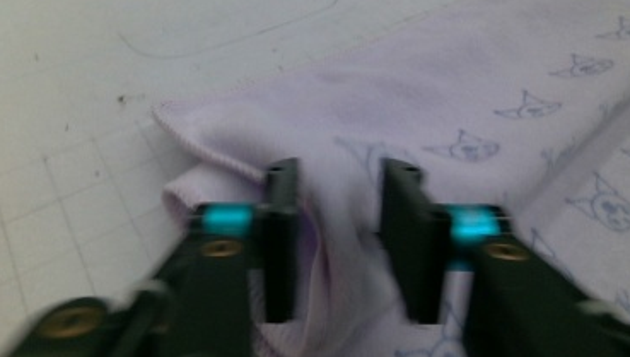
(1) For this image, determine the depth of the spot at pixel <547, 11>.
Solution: 24.2 centimetres.
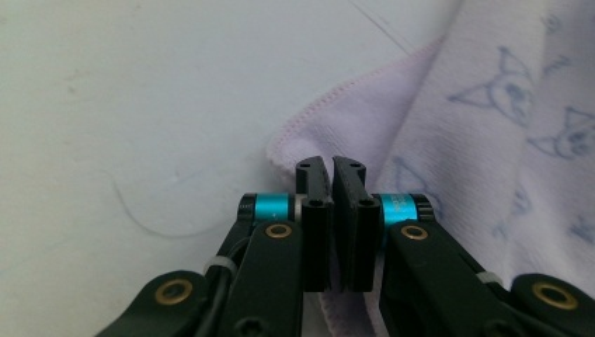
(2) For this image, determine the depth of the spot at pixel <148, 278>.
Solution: 10.1 centimetres.
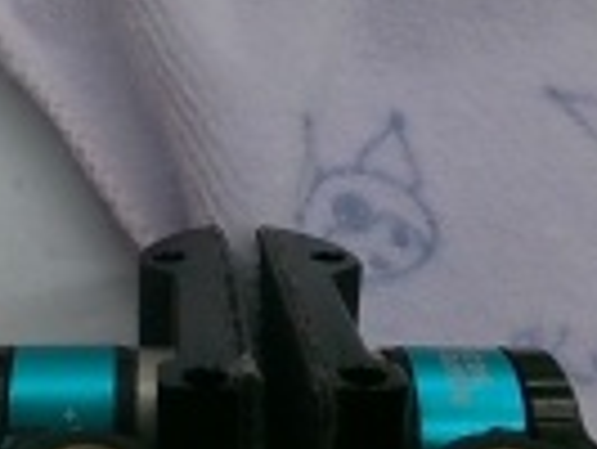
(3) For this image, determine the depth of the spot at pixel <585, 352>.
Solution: 11.1 centimetres.
